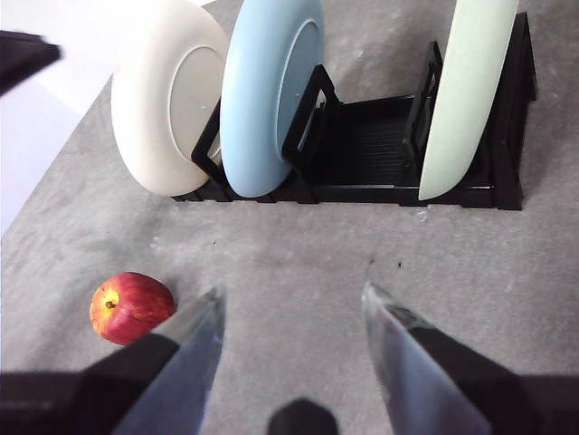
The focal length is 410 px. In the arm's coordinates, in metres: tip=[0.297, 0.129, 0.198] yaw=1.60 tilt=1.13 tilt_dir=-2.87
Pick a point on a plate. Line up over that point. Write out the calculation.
Plate: at (166, 92)
Spot straight below the gripper: (429, 426)
Offset right in the picture ≈ -0.149 m
Offset up in the picture ≈ 0.261 m
Picture right, in the arm's axes = (cos(yaw), sin(yaw)) = (cos(1.60), sin(1.60)) = (-0.029, 1.000)
Picture up, in the arm's axes = (-sin(yaw), cos(yaw)) = (-1.000, -0.029)
Move = offset right × picture right + offset up × picture up = -0.149 × (-0.029, 1.000) + 0.261 × (-1.000, -0.029) = (-0.257, -0.157) m
Goal = tip + move = (0.297, 0.129) + (-0.257, -0.157) = (0.040, -0.028) m
Length of the move = √((-0.257)² + (-0.157)²) = 0.301 m
Lined up before moving (within 0.02 m)? 0.301 ≥ 0.02, so no
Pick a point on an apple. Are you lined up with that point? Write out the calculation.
Apple: at (131, 303)
Spot straight below the gripper: (429, 426)
Offset right in the picture ≈ -0.243 m
Offset up in the picture ≈ 0.120 m
Picture right, in the arm's axes = (cos(yaw), sin(yaw)) = (cos(1.60), sin(1.60)) = (-0.029, 1.000)
Picture up, in the arm's axes = (-sin(yaw), cos(yaw)) = (-1.000, -0.029)
Move = offset right × picture right + offset up × picture up = -0.243 × (-0.029, 1.000) + 0.120 × (-1.000, -0.029) = (-0.113, -0.246) m
Goal = tip + move = (0.297, 0.129) + (-0.113, -0.246) = (0.184, -0.117) m
Length of the move = √((-0.113)² + (-0.246)²) = 0.271 m
Lined up (within 0.02 m)? 0.271 ≥ 0.02, so no
